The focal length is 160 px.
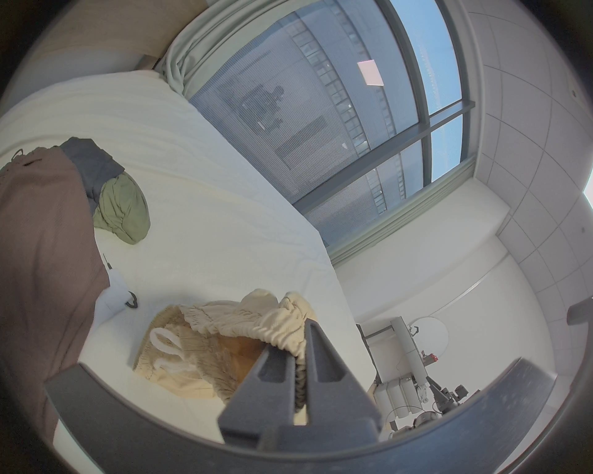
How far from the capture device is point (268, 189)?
3.548 feet

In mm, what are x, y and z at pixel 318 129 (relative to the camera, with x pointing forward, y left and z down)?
(1125, -182, -864)

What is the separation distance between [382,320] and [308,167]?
7.665 ft

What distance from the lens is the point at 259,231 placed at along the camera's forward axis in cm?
64.5

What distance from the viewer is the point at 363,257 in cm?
209.3

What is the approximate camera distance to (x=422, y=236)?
5.835 feet

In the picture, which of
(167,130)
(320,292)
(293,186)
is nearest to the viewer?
(167,130)

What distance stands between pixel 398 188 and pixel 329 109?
1241mm

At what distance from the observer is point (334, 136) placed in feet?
3.928

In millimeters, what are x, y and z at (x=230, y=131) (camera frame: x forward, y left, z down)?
(986, 474, -768)

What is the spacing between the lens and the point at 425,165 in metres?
1.481

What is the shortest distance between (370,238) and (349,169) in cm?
92.6

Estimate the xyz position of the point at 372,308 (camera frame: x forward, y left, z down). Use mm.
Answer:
(1832, -990, 920)

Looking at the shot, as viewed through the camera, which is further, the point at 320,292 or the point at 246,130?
the point at 246,130

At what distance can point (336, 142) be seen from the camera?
4.065 ft

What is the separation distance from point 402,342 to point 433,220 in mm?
1688

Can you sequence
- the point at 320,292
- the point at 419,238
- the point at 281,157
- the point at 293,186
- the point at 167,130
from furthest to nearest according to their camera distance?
the point at 419,238 → the point at 293,186 → the point at 281,157 → the point at 320,292 → the point at 167,130

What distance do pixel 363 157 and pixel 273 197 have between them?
38.97 inches

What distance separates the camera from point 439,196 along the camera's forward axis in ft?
5.458

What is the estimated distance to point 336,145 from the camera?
126.0 centimetres

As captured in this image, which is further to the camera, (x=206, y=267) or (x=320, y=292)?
(x=320, y=292)

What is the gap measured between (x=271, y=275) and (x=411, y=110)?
1.865m

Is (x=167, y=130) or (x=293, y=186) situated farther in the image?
(x=293, y=186)
